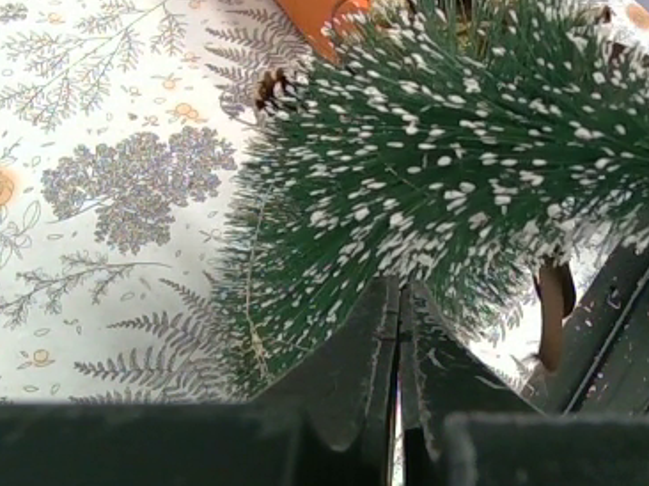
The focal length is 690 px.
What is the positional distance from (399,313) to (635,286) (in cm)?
54.0

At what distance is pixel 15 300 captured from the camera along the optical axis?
0.43 metres

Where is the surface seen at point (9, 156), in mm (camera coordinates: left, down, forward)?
(203, -57, 470)

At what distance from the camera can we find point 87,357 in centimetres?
42.8

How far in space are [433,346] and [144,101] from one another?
45.9cm

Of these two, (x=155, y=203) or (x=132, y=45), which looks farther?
(x=132, y=45)

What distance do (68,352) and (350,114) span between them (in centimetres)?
33.8

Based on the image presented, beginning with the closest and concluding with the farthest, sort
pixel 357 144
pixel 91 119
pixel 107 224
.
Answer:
pixel 357 144, pixel 107 224, pixel 91 119

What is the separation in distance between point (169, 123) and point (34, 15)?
12.9 centimetres

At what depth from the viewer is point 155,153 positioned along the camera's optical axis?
0.50 meters

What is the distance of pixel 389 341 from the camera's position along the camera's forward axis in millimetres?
105

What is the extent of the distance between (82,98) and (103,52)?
0.150ft

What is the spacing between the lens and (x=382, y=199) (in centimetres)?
13.1

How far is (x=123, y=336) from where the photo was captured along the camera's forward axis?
439 millimetres

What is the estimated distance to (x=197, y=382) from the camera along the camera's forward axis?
439mm

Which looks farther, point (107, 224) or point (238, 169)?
point (238, 169)

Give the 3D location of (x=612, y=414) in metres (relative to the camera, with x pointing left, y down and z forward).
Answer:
(-0.220, 0.131, 0.513)

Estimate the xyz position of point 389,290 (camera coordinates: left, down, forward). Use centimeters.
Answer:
(-1.2, 0.8, 12.4)

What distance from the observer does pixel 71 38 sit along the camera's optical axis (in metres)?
0.53

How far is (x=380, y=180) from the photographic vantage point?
0.430 feet

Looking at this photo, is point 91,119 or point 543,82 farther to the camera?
point 91,119

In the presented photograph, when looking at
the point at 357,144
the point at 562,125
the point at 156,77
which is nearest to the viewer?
the point at 562,125
